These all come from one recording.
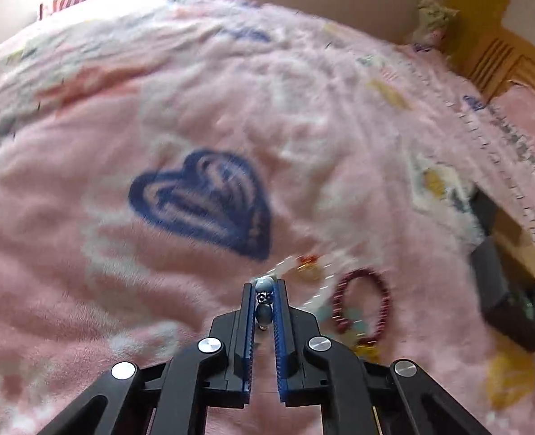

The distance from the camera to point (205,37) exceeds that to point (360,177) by 21.1 centimeters.
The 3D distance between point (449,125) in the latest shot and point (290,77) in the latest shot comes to 41.1 centimeters.
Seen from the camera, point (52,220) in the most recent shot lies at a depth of 17.4 centimeters.
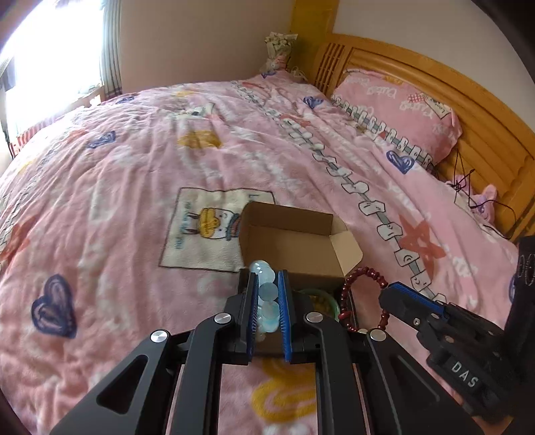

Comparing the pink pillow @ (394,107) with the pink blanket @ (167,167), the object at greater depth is the pink pillow.
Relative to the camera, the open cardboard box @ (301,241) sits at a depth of 32.6 centimeters.
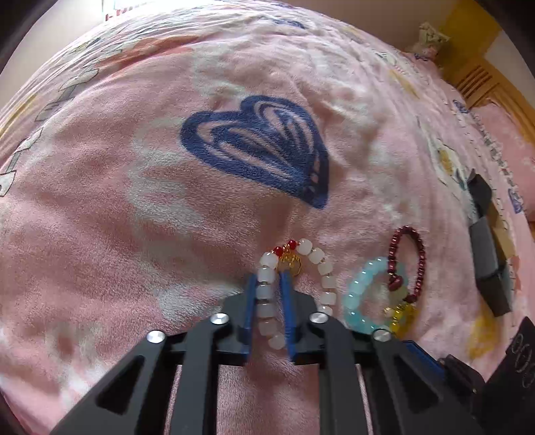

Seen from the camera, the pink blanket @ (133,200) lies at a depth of 11.3 centimeters.
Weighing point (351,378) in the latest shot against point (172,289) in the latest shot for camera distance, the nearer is point (351,378) in the latest shot.
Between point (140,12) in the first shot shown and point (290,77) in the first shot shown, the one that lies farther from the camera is point (140,12) in the first shot shown.
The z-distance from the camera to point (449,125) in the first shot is 53.5 centimeters.
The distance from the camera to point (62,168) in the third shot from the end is 20.4 centimeters.
